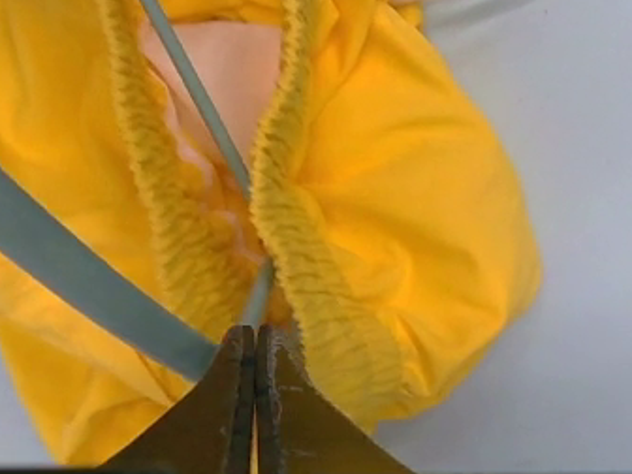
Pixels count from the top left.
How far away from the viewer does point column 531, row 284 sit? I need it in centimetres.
24.0
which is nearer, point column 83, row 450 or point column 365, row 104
point column 365, row 104
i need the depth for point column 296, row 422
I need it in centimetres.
9.4
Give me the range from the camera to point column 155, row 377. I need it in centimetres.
24.1
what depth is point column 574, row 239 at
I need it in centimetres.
25.9
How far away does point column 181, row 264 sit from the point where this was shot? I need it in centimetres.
20.2
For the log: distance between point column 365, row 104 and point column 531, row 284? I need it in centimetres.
7.8
